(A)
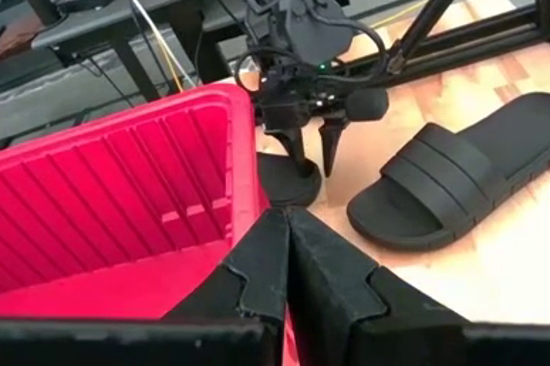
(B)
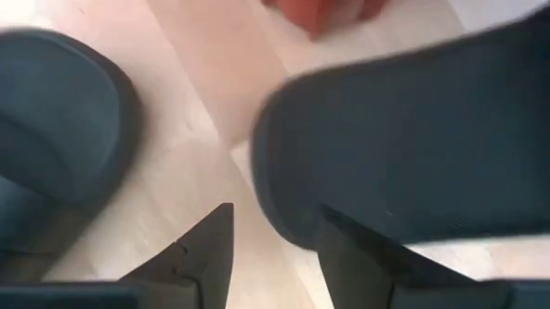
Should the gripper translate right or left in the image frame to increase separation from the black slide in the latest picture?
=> right
